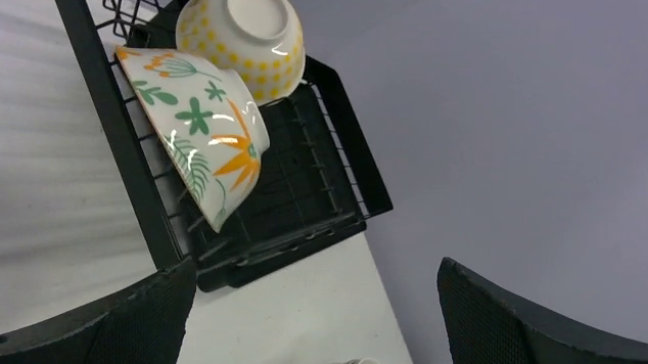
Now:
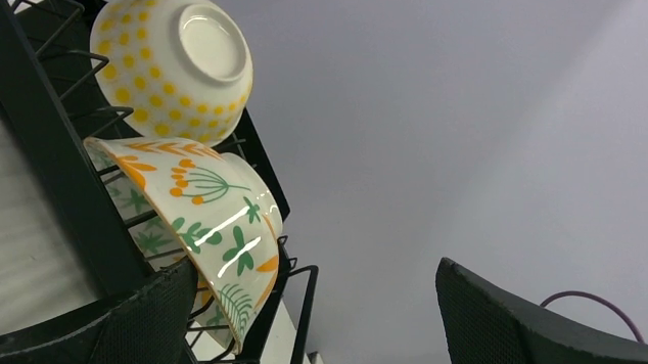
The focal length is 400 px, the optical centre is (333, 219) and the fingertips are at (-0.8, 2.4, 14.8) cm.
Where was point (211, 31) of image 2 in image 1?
[258, 1]
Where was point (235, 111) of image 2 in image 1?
[281, 70]
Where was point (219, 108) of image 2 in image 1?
[250, 62]
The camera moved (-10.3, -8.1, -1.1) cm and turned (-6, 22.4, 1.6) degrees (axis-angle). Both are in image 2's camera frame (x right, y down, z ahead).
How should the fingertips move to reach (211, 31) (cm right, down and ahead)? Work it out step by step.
In image 1: (258, 1)
Lens distortion: small
Corrected for the turn = (258, 1) rotated by (6, -22.4, -1.6) degrees = (50, -100)
Shift in x = 50 - 211 = -161 px
Pixels from centre = 50 - 333 = -283 px
Depth = (focal length * move right - pixels from centre * move ahead) / shift = (400 * (-10.3) - (-283) * (-1.1)) / (-161) = (-4120 - 311.3) / (-161) = -4431.3 / (-161) = 27.5 cm
Right of the camera ≈ -8.5 cm
Down from the camera ≈ -13.1 cm
From the fingertips = (right, down, depth) - fingertips = (-8.5, -13.1, 27.5) - (-0.8, 2.4, 14.8) = (-7.7, -15.5, 12.7) cm
Between the fingers? no
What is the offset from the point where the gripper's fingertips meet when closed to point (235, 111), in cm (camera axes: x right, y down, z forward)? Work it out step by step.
In image 1: (281, 70)
Lens distortion: small
Corrected for the turn = (281, 70) rotated by (6, -22.4, -1.6) degrees = (90, -3)
Shift in x = 90 - 235 = -145 px
Pixels from centre = 90 - 333 = -243 px
Depth = (focal length * move right - pixels from centre * move ahead) / shift = (400 * (-10.3) - (-243) * (-1.1)) / (-145) = (-4120 - 267.3) / (-145) = -4387.3 / (-145) = 30.3 cm
Right of the camera = (x - centre x) * depth / focal length = (235 - 333) * 30.3 / 400 = -7.4 cm
Down from the camera = (y - centre y) * depth / focal length = (111 - 219) * 30.3 / 400 = -8.2 cm
From the fingertips = (right, down, depth) - fingertips = (-7.4, -8.2, 30.3) - (-0.8, 2.4, 14.8) = (-6.6, -10.6, 15.5) cm
Between the fingers? no
